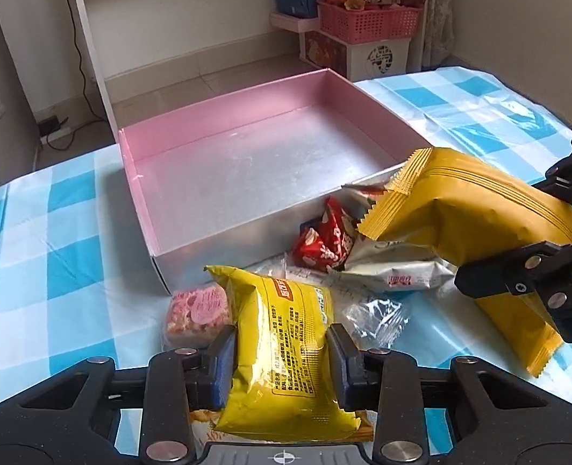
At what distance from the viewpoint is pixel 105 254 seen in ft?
1.047

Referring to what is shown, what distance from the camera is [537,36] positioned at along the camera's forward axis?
0.833 metres

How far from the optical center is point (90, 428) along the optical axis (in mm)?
63

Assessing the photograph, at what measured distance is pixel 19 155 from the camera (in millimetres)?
783

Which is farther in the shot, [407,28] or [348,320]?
[407,28]

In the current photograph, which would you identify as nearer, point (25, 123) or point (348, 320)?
point (348, 320)

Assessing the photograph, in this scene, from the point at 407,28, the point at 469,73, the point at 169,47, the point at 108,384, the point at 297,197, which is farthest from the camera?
the point at 169,47

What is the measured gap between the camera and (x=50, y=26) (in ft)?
2.977

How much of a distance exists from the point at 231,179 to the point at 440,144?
0.226m

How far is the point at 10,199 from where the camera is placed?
37.4 centimetres

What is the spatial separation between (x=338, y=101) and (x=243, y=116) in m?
0.111

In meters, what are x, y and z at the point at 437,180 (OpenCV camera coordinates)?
(0.066, -0.023, 0.167)

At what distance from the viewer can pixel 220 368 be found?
104 millimetres

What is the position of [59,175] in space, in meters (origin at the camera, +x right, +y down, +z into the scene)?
(-0.259, -0.066, 0.406)

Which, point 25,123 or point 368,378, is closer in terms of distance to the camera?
point 368,378

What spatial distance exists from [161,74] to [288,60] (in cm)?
45.7

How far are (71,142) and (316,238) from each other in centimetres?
105.2

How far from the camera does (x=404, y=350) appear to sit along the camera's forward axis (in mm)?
249

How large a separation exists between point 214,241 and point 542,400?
0.232 m

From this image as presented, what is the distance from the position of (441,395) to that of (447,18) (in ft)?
4.258

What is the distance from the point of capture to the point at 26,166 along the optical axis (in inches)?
32.82

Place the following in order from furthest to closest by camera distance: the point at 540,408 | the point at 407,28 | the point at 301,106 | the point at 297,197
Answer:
the point at 407,28 > the point at 301,106 > the point at 297,197 > the point at 540,408

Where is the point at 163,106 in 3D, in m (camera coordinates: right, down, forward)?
(-0.381, -0.390, 1.165)
